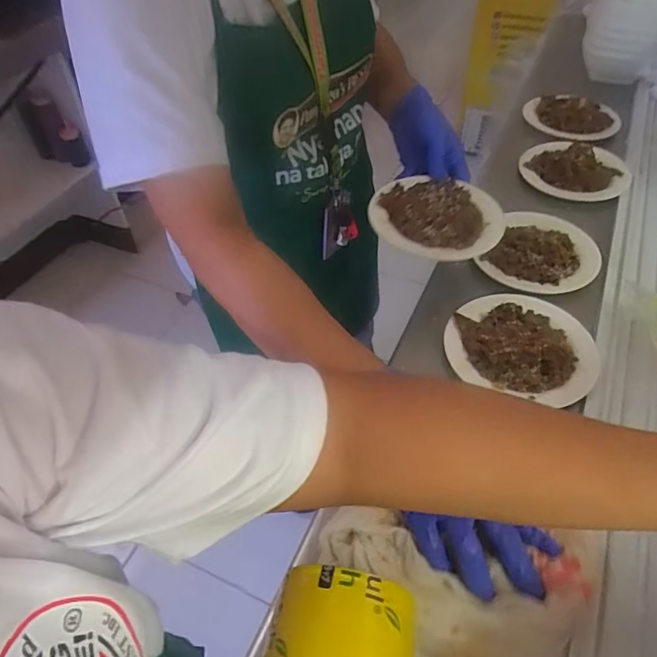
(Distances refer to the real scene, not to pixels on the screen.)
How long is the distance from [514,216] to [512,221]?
0.053ft

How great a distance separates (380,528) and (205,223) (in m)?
0.279

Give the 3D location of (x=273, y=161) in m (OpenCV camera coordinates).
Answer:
(-0.066, -0.201, 0.627)

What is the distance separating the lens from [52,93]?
153.0cm

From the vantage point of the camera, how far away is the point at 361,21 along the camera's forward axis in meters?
0.773

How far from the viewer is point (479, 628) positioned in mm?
356

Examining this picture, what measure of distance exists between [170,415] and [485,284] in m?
0.447

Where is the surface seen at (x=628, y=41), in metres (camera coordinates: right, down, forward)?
(0.549, -0.525, 0.954)

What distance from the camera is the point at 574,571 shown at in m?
0.370

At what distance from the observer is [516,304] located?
0.564 meters

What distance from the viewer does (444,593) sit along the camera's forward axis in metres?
0.368

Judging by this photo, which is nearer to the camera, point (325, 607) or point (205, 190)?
point (325, 607)

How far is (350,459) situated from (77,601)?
13.8cm

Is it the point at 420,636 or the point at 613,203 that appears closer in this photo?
the point at 420,636

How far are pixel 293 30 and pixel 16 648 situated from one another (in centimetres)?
55.4

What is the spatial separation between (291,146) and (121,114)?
8.32 inches

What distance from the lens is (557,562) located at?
379mm

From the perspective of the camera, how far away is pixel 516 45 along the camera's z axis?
7.007 ft

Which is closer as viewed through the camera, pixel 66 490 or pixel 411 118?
pixel 66 490

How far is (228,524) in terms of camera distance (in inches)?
10.33

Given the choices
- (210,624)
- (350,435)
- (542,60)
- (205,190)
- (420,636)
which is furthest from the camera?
(542,60)

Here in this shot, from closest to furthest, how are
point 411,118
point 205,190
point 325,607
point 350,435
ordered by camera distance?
point 350,435 < point 325,607 < point 205,190 < point 411,118

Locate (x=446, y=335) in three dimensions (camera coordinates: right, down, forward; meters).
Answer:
(0.125, 0.008, 0.549)
